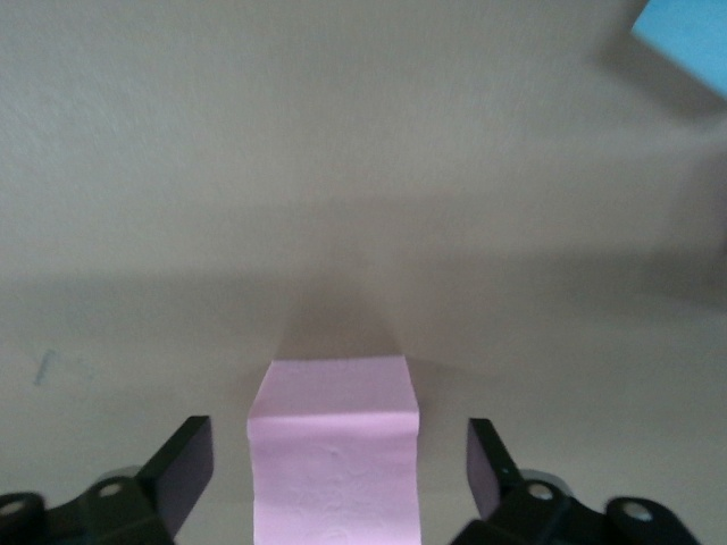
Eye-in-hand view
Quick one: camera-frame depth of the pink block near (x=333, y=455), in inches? The depth is 5.9 inches.
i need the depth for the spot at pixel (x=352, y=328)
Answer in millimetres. Estimated at 204 millimetres.
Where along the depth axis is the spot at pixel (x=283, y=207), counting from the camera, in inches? Its depth is about 7.6 inches.
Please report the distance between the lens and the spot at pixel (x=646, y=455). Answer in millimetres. It's roughly 219 millimetres from the lens.
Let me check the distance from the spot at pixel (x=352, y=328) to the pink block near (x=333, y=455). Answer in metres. approx 0.066 metres
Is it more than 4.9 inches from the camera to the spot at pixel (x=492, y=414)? Yes.
